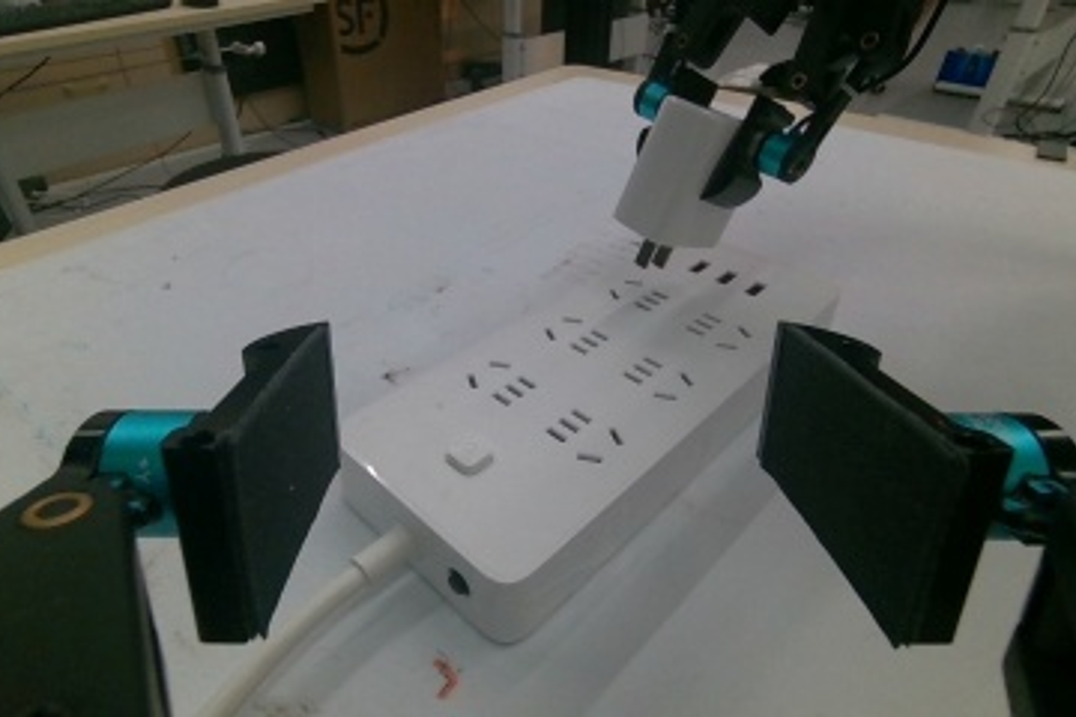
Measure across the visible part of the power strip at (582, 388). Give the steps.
Real size ≈ 8.8 cm
Opposite edges: (521, 324), (678, 488)
Apparent size = √((678 − 521)² + (488 − 324)²) = 227 px
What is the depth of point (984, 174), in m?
0.48
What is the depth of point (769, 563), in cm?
20.9
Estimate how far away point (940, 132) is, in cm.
55.3
